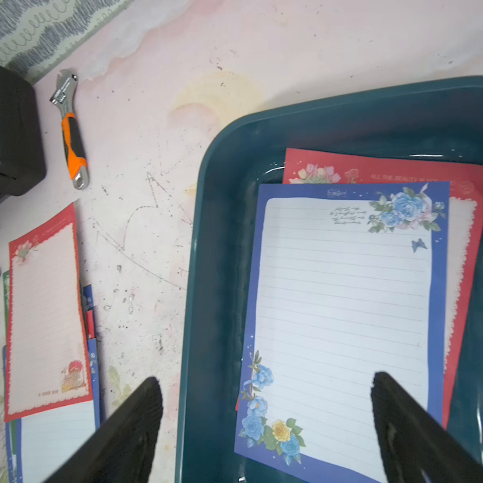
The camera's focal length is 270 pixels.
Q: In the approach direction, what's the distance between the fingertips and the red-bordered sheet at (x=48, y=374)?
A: Around 18.7 centimeters
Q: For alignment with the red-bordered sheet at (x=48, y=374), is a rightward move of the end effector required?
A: No
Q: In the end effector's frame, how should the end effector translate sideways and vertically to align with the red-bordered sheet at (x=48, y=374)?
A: Left by 29.7 centimeters and down by 23.6 centimeters
